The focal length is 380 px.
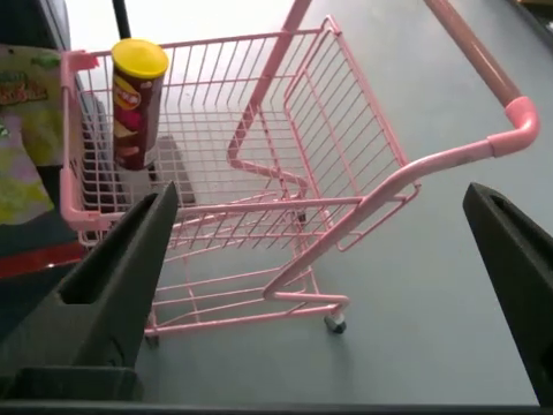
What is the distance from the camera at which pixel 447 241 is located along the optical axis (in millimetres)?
1476

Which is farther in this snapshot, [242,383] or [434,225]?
[434,225]

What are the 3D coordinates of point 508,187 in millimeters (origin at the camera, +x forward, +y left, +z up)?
(1698, -1071, 92)

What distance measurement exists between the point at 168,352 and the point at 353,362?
569 mm

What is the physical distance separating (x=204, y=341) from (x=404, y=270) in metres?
0.753

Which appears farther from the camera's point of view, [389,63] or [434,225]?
[389,63]

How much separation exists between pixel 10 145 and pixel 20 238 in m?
0.179

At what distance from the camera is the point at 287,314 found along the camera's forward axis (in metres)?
1.212

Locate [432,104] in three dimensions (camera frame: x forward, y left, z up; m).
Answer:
(1.896, -0.797, 0.525)

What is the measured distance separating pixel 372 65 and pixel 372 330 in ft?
4.433

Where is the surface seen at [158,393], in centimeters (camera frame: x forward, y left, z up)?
(103.6, 32.1, -50.8)

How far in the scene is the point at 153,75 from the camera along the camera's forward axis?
486mm

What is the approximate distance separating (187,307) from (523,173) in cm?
165.1

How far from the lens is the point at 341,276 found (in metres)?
1.323

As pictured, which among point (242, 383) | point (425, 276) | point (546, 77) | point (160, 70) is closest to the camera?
point (160, 70)

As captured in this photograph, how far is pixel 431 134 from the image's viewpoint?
1.791 m

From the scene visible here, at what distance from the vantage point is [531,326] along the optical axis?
0.275ft

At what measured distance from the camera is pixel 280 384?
1119 millimetres

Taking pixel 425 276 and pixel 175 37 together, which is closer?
pixel 425 276

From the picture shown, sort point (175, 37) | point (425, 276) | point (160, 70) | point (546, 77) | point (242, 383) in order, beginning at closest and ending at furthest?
point (160, 70) < point (242, 383) < point (425, 276) < point (175, 37) < point (546, 77)

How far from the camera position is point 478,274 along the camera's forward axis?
1431 mm

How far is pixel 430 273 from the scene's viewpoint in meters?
1.395

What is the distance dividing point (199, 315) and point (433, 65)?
1805mm
